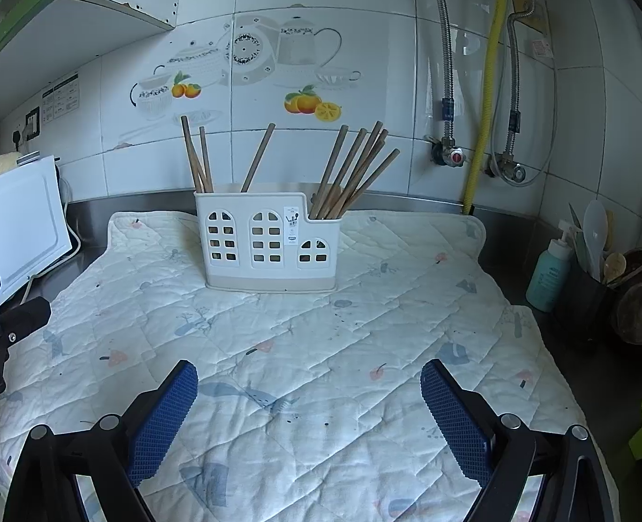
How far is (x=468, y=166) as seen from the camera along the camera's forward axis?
1.579ft

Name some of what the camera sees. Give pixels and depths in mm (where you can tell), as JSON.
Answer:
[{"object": "white microwave", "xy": [5, 228]}, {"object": "tiled wall", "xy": [465, 83], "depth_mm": 410}, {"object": "quilted mat", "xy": [308, 339], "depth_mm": 314}, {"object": "teal soap bottle", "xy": [548, 274], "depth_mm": 374}, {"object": "dark utensil pot", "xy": [587, 293]}, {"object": "white plastic utensil holder", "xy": [267, 242], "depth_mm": 368}]

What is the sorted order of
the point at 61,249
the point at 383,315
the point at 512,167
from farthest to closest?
the point at 61,249 → the point at 512,167 → the point at 383,315

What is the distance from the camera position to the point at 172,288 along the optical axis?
0.391 m

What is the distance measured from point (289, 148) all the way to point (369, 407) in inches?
17.09

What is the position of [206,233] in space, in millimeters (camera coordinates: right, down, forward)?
(-154, -39, 366)

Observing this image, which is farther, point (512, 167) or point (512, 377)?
point (512, 167)

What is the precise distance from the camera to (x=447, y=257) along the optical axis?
20.31 inches

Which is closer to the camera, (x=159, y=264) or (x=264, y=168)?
(x=159, y=264)

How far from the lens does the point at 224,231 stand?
0.363m

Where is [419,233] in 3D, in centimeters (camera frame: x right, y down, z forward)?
(18.1, -5.2, 50.9)

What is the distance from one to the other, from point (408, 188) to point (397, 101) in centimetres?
16.6

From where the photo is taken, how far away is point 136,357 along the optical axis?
26.0 centimetres

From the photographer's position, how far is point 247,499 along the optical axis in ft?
0.479

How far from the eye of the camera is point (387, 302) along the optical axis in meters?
0.388

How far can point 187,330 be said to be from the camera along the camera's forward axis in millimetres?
313

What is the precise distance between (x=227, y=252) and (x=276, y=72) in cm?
33.3

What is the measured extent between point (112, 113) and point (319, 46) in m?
0.453
